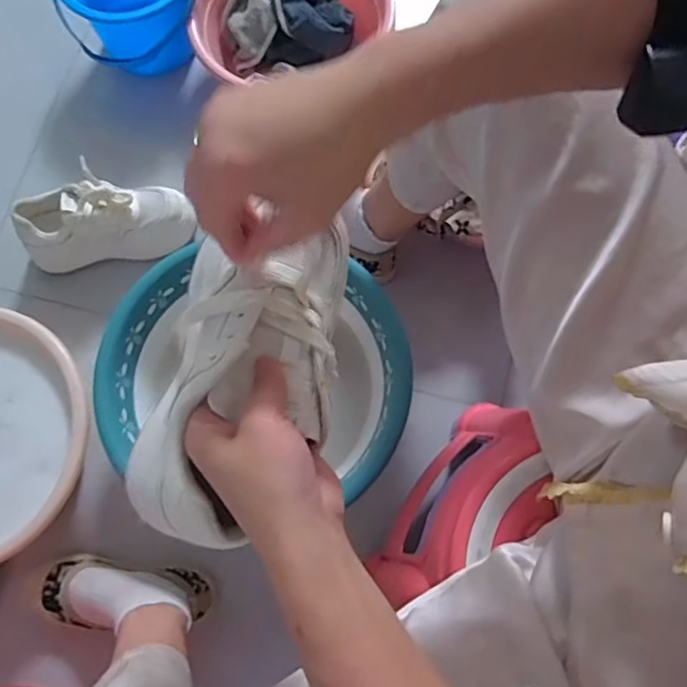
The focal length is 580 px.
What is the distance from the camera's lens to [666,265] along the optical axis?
402 mm

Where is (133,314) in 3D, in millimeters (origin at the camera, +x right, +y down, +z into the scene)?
(-262, -36, 715)

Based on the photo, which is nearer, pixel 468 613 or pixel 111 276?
pixel 468 613

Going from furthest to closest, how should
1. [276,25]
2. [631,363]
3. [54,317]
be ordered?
[276,25] → [54,317] → [631,363]

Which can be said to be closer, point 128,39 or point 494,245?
point 494,245

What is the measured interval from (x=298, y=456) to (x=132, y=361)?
0.500m

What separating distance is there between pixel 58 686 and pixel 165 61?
0.892 m

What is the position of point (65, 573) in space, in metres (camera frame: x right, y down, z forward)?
(-0.346, 0.287, 0.700)

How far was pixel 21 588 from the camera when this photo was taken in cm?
71.9

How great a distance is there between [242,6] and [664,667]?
0.997m

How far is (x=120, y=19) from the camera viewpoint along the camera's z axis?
84.9cm

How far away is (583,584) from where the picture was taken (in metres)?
0.345

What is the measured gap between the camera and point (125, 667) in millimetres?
497

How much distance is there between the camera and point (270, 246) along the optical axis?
0.313 meters

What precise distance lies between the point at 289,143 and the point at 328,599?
0.208 metres

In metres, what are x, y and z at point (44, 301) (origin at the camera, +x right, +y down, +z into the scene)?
(-0.445, -0.061, 0.854)

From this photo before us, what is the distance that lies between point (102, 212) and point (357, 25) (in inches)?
20.44

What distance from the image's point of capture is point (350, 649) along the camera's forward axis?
0.254 m

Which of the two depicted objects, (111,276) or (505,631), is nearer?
(505,631)

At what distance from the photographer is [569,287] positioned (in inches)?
17.35

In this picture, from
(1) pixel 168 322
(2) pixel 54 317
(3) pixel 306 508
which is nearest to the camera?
(3) pixel 306 508

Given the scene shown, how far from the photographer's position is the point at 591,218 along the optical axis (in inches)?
16.57

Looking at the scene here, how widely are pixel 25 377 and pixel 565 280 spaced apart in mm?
650
